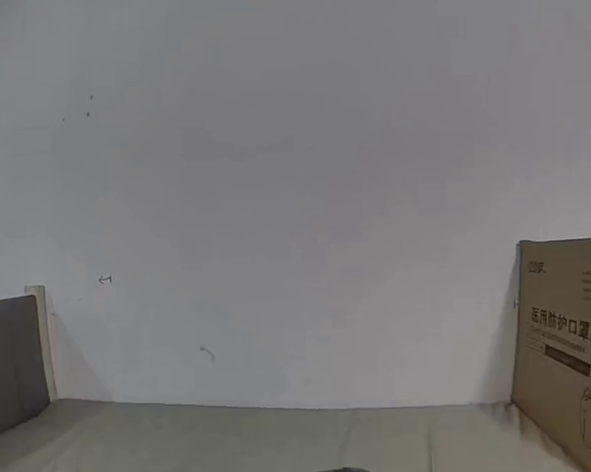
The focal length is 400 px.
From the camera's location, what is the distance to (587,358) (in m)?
0.661

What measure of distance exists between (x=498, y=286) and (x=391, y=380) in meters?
0.422

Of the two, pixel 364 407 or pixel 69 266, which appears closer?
pixel 364 407

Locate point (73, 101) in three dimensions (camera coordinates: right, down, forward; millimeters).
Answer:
(-758, -485, 1211)

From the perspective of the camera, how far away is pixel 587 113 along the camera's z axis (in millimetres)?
1031

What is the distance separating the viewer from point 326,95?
3.702ft

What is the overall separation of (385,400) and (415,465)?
369 millimetres

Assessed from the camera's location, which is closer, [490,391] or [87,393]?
[490,391]

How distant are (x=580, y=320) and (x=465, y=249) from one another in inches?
16.08

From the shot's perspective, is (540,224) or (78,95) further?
(78,95)

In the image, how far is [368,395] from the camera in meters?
1.065

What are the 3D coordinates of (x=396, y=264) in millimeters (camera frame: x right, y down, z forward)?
(281, 76, 1084)

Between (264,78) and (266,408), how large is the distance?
968 millimetres

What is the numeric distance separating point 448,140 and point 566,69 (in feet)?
1.702

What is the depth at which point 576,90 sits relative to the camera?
1.039 metres

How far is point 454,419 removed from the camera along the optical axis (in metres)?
0.921

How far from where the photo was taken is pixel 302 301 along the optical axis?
3.609 feet

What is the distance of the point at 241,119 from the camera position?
3.765ft

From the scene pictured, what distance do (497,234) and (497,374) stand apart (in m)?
0.423

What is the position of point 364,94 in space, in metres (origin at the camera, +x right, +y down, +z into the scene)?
(0.191, -0.418, 1.118)

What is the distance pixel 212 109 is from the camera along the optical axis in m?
1.157
